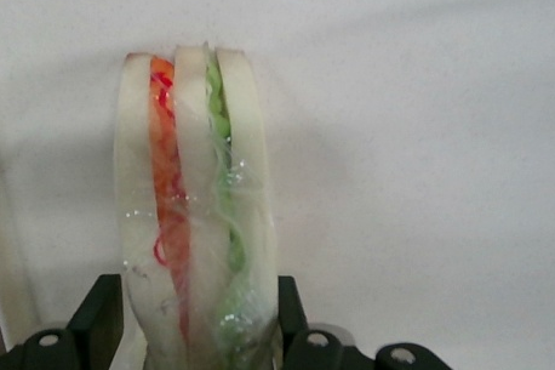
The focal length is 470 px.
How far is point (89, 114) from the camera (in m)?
0.194
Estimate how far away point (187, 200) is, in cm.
14.1
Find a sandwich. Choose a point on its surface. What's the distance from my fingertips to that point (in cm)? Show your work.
Where the fingertips would meet: at (198, 296), depth ≈ 16.3 cm
Sandwich: at (190, 212), depth ≈ 14.0 cm
Ahead = object depth − fingertip depth = 14.0 − 16.3 = -2.3 cm
Right of the fingertips ≈ -0.1 cm
Down from the fingertips ≈ -3.2 cm
Total distance = √(ahead² + right² + down²) = √((-2.3)² + (-0.1)² + (-3.2)²) = 3.9 cm
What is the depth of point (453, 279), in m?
0.202
